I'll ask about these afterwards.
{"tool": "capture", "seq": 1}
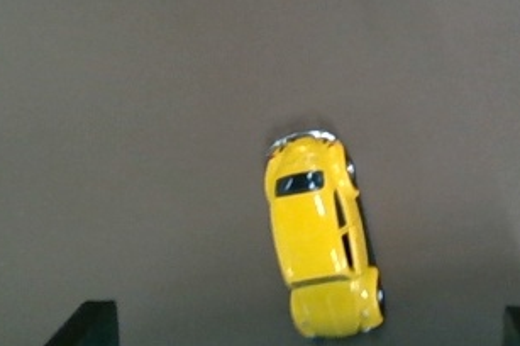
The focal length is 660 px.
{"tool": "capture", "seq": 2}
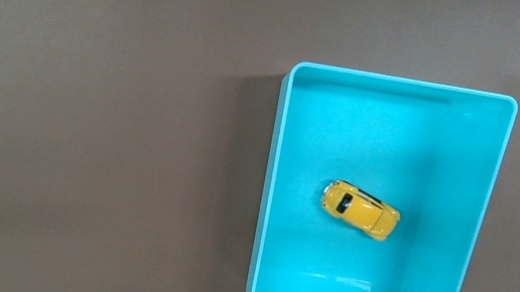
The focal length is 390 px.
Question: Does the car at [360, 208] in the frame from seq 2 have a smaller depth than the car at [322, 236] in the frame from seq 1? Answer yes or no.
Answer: No.

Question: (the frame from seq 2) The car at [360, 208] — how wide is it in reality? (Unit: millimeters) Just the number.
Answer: 43

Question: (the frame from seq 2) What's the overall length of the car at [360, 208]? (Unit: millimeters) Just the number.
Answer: 102

